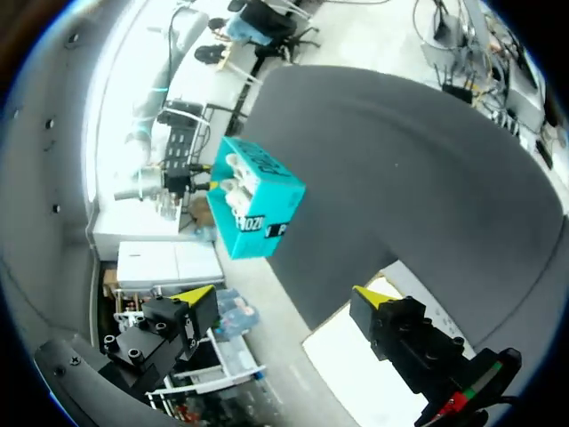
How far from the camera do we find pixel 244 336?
2473 millimetres

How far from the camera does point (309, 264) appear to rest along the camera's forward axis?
20.35 inches

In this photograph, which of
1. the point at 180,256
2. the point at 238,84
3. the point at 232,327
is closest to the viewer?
the point at 232,327

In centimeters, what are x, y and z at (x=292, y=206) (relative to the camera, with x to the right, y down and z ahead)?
(2.0, -3.5, 54.8)

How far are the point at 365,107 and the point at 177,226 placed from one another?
3.558 metres

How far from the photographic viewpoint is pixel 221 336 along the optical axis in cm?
231.2

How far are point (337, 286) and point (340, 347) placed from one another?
165 millimetres

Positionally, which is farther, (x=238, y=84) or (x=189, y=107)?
(x=238, y=84)

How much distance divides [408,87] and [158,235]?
12.003 feet

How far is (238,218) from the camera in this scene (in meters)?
0.665

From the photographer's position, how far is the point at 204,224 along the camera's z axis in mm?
3273

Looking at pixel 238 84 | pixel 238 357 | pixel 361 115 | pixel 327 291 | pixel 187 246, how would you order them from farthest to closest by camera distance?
1. pixel 187 246
2. pixel 238 84
3. pixel 238 357
4. pixel 327 291
5. pixel 361 115

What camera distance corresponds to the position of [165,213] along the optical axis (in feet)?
10.135

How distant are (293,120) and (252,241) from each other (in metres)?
0.426

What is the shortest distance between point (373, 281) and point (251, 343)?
2771 millimetres

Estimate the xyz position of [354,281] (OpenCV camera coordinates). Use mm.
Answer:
(159, 146, 402)

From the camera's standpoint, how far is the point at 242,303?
228.1 cm

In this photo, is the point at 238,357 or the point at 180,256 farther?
the point at 180,256

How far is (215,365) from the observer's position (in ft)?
5.803

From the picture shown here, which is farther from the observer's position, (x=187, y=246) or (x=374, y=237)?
(x=187, y=246)

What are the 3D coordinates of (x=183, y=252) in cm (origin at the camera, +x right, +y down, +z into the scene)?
(-180.9, 58.9, 293.8)

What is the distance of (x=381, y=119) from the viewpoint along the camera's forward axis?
1.132 feet

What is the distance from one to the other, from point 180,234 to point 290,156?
322.2cm
